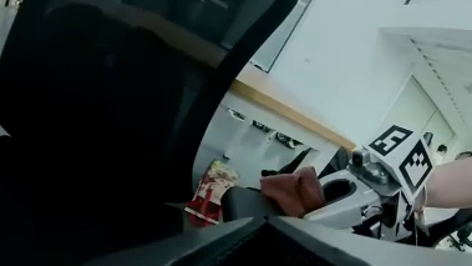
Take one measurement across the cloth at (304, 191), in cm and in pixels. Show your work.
True span ≈ 6.4 cm
Endpoints: (272, 199), (322, 187)
Span in the image = √((322 − 272)² + (199 − 187)²) = 51 px
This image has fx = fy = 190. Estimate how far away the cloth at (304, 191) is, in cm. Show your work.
Distance = focal length × true span ÷ span in the image = 190 × 6.4 ÷ 51 = 23.8 cm
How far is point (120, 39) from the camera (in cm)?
24.7
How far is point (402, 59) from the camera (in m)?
2.892
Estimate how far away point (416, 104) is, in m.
3.396
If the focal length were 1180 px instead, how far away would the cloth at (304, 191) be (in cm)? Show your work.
Distance = focal length × true span ÷ span in the image = 1180 × 6.4 ÷ 51 = 148.1 cm
